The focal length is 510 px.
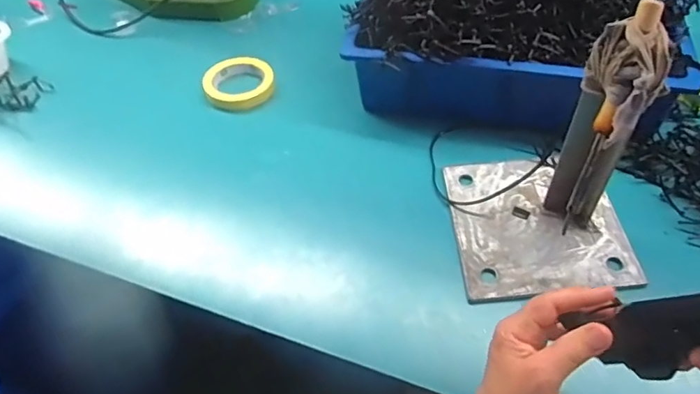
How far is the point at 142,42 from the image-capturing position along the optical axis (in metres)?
0.90

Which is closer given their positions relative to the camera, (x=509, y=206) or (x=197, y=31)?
(x=509, y=206)

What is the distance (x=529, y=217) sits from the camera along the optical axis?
61.3cm

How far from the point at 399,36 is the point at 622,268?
38.7 cm

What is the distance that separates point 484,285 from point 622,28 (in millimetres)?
291

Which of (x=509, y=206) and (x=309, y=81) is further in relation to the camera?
(x=309, y=81)

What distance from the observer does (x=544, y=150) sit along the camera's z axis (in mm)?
661

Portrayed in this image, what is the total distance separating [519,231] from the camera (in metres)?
0.60

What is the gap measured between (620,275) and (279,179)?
0.44 metres

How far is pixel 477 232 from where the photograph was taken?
0.60 meters

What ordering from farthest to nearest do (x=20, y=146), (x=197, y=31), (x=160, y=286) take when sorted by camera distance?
1. (x=197, y=31)
2. (x=20, y=146)
3. (x=160, y=286)

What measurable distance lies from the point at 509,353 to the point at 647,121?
19.27 inches

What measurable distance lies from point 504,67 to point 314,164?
28.3 centimetres

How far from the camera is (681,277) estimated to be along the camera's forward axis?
550mm

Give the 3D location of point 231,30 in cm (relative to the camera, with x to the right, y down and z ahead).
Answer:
(-20.5, -29.3, 91.1)

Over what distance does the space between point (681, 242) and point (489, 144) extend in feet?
0.85

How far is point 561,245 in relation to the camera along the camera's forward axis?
58.9cm

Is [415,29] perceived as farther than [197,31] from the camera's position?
No

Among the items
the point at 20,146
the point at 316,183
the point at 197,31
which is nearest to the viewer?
the point at 316,183

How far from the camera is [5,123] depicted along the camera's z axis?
791 millimetres

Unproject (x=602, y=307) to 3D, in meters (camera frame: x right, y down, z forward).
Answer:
(0.203, 0.088, 0.399)

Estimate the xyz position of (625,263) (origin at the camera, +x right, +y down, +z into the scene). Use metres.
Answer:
(0.314, 0.075, 0.564)

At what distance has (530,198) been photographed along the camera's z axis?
0.63 meters
